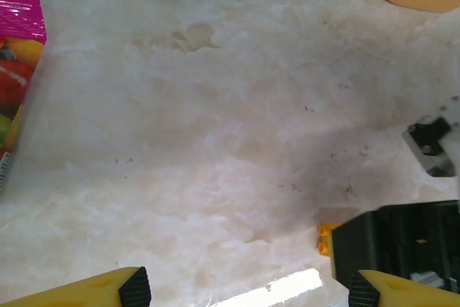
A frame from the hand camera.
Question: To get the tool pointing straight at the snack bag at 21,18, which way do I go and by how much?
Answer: 160 millimetres to the left, then 73 millimetres up

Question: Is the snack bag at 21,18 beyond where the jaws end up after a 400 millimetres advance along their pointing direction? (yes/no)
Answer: no

